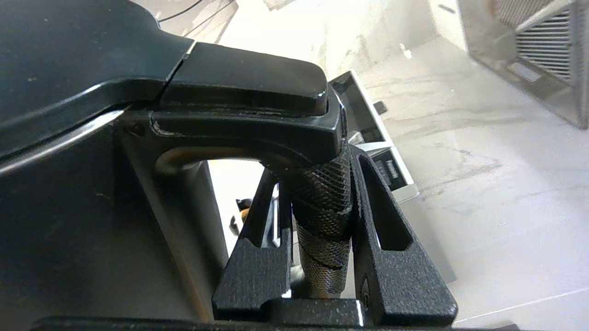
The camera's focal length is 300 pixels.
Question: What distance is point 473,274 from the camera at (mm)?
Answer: I'd estimate 664 millimeters.

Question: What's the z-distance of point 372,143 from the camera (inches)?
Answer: I'd say 21.2 inches.

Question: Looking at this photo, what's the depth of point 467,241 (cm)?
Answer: Approximately 71.4 centimeters.

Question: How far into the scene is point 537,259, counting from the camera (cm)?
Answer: Somewhere near 62.2 centimeters.

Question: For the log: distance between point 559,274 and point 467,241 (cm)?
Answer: About 17.1 centimeters apart.

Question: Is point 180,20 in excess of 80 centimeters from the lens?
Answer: yes

